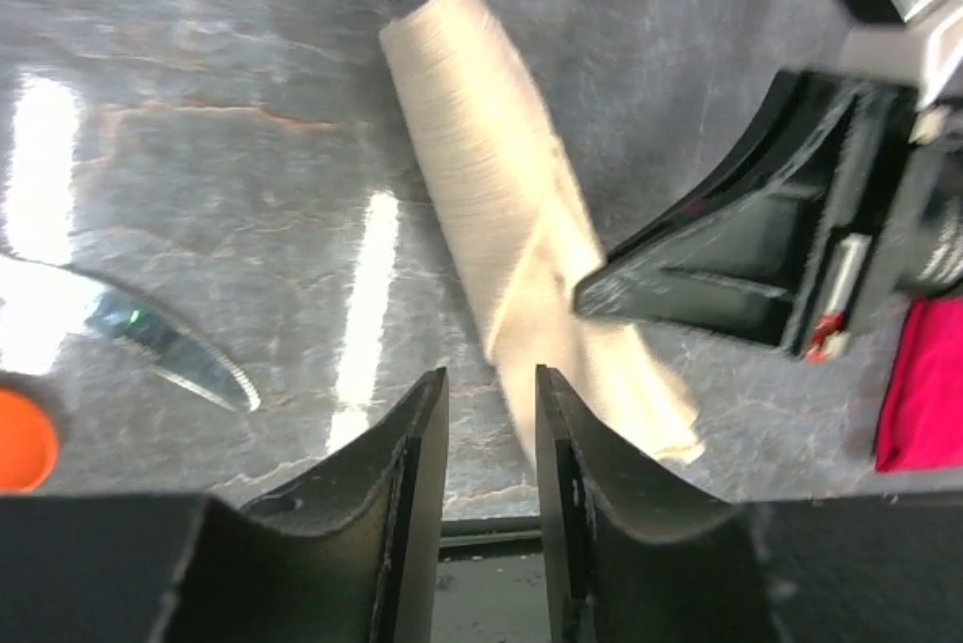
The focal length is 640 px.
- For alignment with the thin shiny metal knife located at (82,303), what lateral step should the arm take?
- Left 0.152 metres.
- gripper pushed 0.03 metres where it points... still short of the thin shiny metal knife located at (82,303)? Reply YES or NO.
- YES.
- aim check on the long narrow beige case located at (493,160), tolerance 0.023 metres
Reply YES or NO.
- YES.
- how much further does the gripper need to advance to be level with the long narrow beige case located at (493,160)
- Approx. 0.099 metres.
